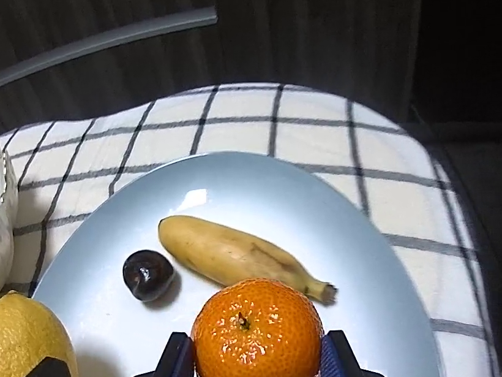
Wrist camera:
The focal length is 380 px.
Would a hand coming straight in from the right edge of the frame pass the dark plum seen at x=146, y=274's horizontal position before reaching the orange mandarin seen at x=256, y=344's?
no

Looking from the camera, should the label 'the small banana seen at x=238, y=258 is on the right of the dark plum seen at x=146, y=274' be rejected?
no

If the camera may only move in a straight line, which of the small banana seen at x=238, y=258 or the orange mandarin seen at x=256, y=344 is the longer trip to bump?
the small banana

